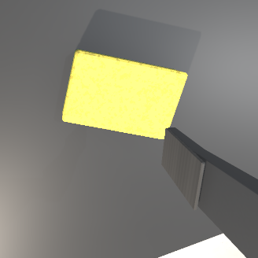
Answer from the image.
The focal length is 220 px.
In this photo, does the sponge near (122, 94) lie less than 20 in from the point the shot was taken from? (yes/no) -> yes
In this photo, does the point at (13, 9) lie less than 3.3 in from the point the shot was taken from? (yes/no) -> no
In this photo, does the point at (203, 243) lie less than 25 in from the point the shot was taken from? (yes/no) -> no
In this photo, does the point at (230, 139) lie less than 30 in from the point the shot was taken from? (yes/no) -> yes
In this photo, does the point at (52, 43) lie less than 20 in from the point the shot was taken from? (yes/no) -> yes
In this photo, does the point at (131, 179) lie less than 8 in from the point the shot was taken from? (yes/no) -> no
